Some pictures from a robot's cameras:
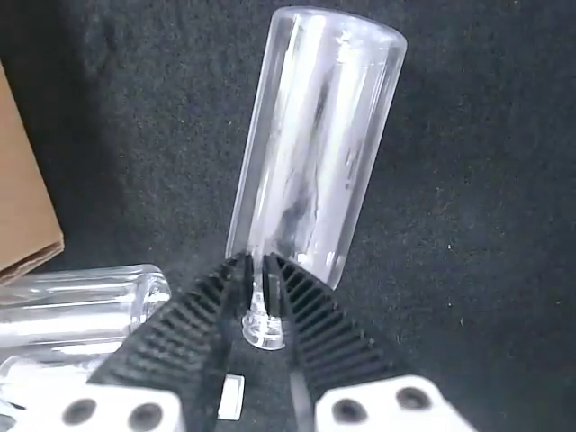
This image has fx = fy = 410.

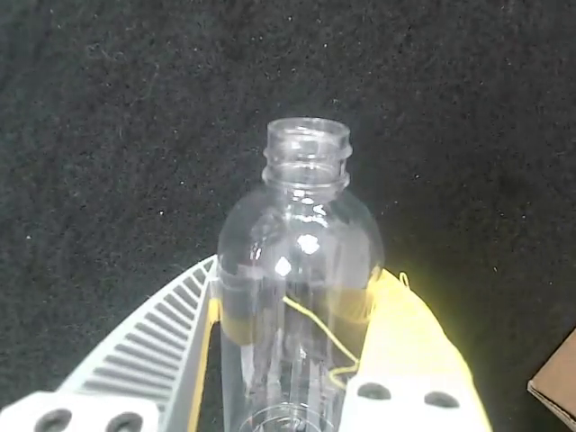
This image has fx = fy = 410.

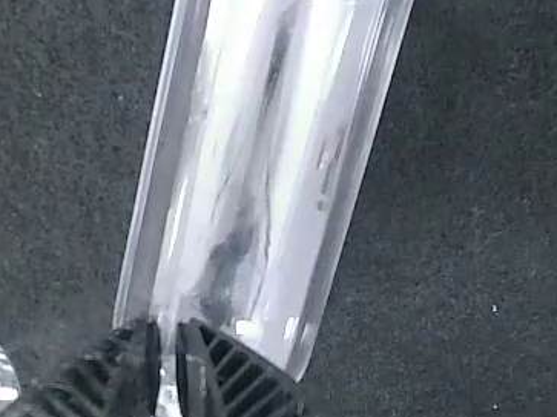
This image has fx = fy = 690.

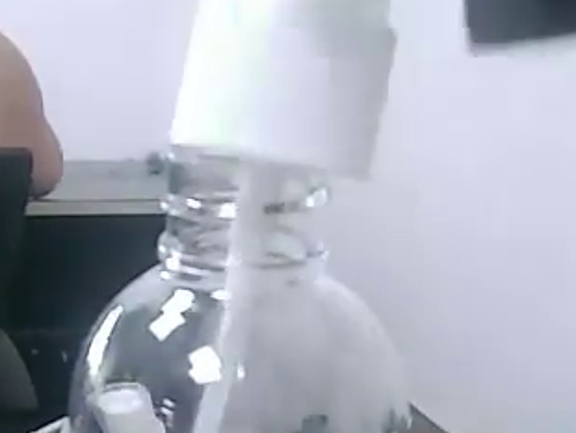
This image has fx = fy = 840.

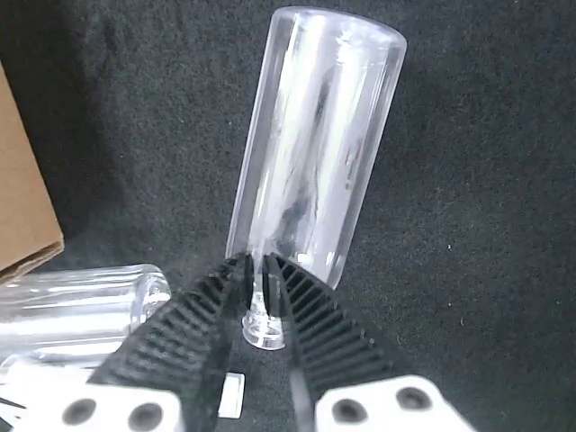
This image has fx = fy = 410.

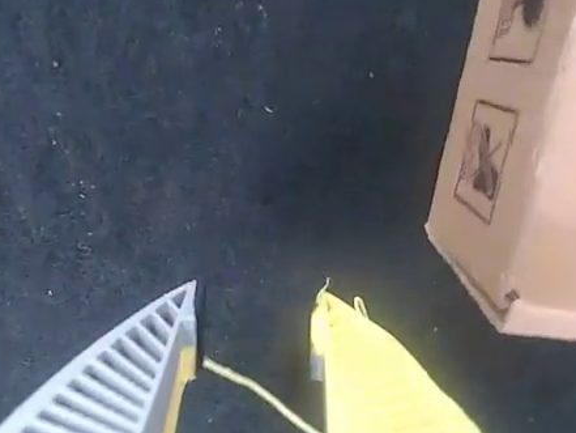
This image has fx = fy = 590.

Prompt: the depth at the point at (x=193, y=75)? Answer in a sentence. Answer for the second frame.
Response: The distance between the lens and the point at (x=193, y=75) is 14.3 centimeters.

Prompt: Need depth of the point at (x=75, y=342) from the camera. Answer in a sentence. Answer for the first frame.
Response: The z-distance from the camera to the point at (x=75, y=342) is 17.6 centimeters.

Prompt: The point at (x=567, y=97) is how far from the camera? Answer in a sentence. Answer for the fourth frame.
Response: From where the picture was taken, the point at (x=567, y=97) is about 110.5 centimeters away.

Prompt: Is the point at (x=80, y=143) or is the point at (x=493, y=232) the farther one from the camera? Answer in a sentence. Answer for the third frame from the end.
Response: For the point at (x=80, y=143) versus the point at (x=493, y=232), the deeper object is the point at (x=80, y=143).

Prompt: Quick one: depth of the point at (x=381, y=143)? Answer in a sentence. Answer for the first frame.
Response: Measured from the camera, the point at (x=381, y=143) is 15.5 centimeters away.

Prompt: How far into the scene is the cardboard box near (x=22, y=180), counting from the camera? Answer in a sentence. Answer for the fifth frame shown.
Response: The cardboard box near (x=22, y=180) sits 15.1 centimeters from the camera.

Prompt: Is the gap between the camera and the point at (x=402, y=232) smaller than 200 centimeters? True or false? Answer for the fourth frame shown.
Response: true

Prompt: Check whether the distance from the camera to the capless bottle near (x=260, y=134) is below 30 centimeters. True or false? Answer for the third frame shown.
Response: true

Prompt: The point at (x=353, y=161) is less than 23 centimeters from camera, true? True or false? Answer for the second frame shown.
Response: true

